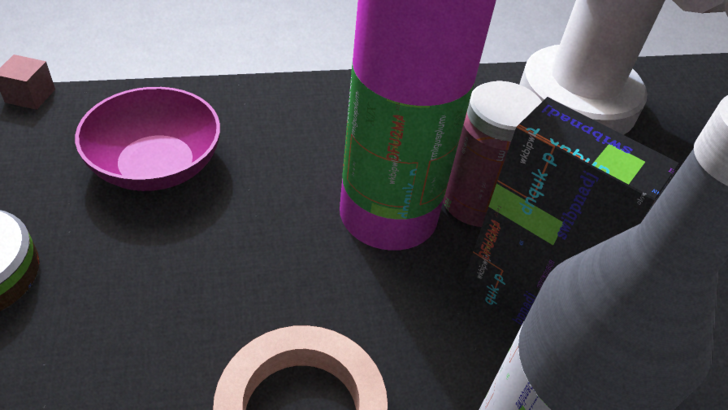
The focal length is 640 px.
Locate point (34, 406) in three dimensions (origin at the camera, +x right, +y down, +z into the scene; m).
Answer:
(-0.218, 0.133, 0.422)

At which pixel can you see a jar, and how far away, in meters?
(485,146), 0.491 meters

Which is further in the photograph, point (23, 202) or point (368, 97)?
point (23, 202)

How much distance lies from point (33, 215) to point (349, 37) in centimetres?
169.0

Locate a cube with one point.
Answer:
(25, 81)

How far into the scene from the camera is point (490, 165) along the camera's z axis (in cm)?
50.1

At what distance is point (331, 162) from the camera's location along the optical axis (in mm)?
601

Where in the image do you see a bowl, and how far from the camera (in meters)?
[148,137], 0.596 meters

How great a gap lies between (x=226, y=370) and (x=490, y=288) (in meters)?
0.208

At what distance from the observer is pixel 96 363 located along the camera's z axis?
0.446 metres

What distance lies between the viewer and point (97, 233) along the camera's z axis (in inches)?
20.54

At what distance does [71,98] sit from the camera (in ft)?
2.065

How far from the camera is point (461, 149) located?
0.515 metres

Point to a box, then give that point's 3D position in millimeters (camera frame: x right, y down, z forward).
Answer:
[559,202], at (124, -2, 403)

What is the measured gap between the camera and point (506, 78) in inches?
28.18

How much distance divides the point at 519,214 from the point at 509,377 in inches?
5.52

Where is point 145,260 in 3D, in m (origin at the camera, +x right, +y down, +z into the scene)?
(-0.175, 0.044, 0.507)

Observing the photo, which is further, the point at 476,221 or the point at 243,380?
the point at 476,221

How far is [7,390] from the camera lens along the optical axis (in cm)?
42.7

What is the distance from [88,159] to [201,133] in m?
0.101

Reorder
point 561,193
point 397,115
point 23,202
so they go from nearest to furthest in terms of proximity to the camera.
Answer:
point 561,193, point 397,115, point 23,202
